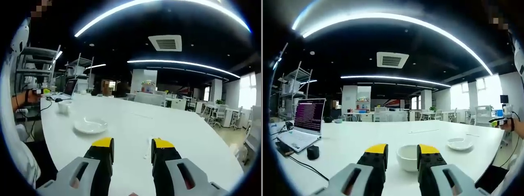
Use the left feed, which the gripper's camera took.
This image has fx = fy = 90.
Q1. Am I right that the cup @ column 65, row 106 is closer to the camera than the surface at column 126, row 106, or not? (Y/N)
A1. Y

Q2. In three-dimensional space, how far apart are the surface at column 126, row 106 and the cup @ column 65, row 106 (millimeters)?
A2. Straight line: 614 millimeters.

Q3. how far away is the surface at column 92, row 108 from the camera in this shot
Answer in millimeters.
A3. Depth: 643 millimeters.

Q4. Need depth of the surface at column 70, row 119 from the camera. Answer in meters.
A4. Approximately 0.354 meters.

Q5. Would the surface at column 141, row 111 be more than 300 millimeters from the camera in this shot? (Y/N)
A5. Y

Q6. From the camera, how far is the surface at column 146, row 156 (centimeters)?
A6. That's 20.3 centimeters.

